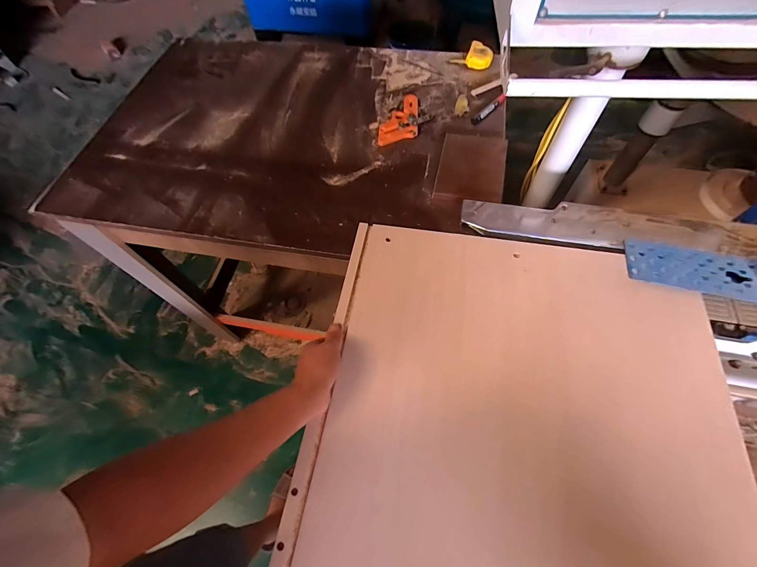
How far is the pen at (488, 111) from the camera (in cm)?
84.4
